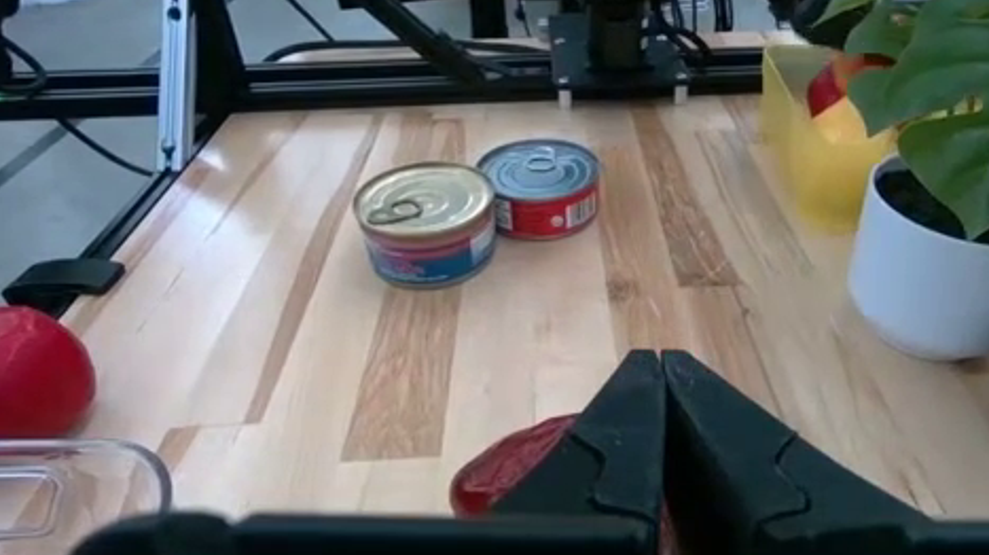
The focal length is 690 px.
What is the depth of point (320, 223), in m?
0.477
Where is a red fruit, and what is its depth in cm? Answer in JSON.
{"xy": [3, 363], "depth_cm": 29.4}
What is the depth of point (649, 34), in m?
0.673
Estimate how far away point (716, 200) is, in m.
0.502
